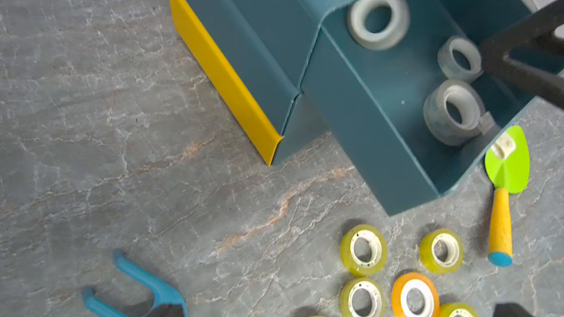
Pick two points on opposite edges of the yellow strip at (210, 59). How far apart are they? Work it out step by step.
Real size ≈ 19.8 cm
Endpoints: (170, 2), (275, 151)
Size in pixels = √((275 - 170)² + (151 - 2)²) = 182 px
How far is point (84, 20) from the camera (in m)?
0.371
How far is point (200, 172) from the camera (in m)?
0.342
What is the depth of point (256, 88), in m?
0.283
